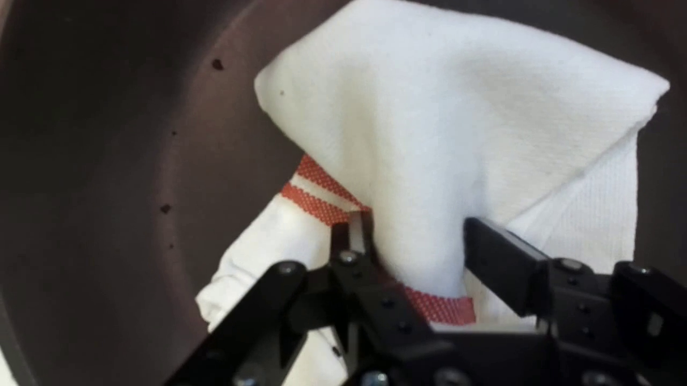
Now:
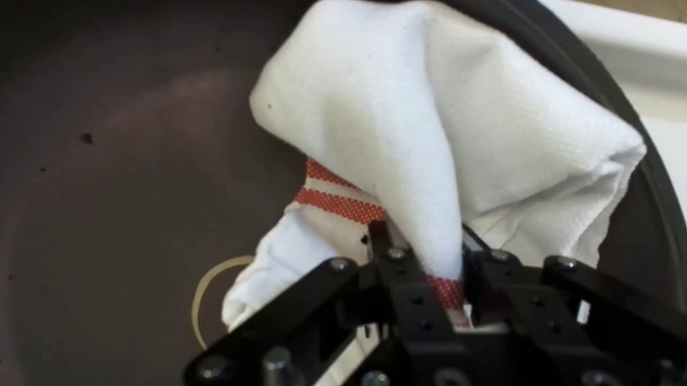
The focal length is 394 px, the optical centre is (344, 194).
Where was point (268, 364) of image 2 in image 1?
on the gripper
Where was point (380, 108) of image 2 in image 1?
moved
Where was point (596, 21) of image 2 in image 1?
out of view
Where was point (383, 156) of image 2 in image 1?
moved
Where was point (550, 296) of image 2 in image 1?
on the gripper
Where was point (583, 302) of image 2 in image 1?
on the gripper
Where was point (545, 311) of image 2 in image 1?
on the gripper
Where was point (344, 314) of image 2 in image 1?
on the gripper
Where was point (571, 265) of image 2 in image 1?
on the gripper
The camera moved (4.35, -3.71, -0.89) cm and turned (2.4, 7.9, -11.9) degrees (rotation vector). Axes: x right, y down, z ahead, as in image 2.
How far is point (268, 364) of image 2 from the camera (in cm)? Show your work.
In image 1: it moves with the camera, so can't triangulate
Depth by eye ≈ 8.3 cm
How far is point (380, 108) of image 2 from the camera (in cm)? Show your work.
In image 1: it moved, so can't triangulate
Depth by eye ≈ 12.7 cm
